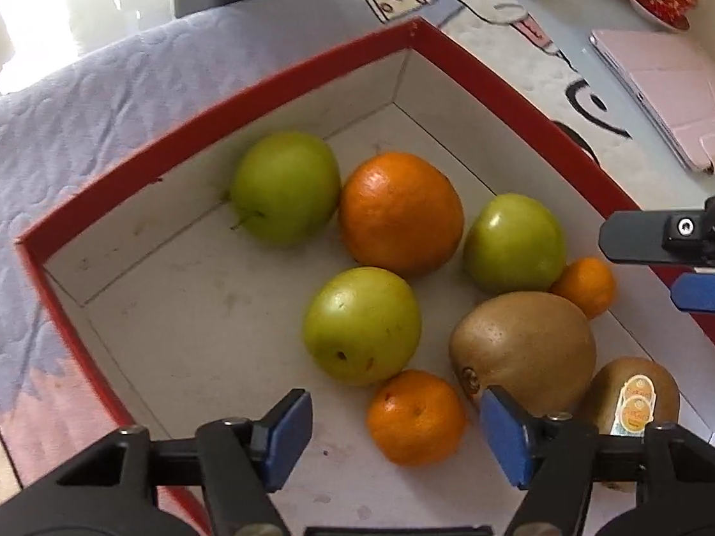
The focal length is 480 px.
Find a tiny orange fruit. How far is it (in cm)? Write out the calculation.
Location: (414, 416)
Endpoints: (398, 465), (434, 375)
Apparent span = sqrt((434 - 398)**2 + (465 - 375)**2) = 97 px
Physical span ~ 3.9 cm
Depth = focal length * physical span / apparent span = 480 * 3.9 / 97 = 19.3 cm
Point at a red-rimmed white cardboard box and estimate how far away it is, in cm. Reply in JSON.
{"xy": [177, 313], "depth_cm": 19.5}
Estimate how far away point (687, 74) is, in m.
0.428
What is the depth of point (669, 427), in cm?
8.7
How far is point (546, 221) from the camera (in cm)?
21.1
